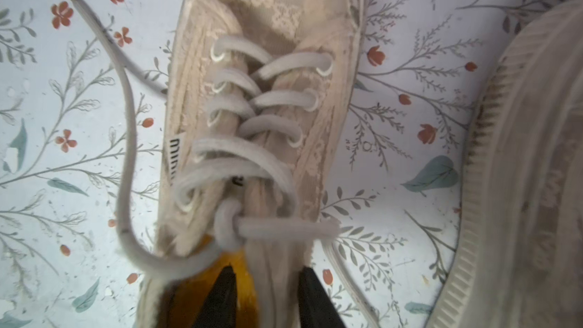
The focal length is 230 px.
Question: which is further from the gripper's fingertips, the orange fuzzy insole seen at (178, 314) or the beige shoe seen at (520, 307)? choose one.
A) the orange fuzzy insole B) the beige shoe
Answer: B

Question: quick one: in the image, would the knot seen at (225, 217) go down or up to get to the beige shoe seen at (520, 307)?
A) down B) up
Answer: A

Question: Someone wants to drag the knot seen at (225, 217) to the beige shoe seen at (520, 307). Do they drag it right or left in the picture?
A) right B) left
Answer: A

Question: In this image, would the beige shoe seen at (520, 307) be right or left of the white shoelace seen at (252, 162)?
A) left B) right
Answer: B

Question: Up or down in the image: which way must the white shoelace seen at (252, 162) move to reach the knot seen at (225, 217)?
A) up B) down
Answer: B

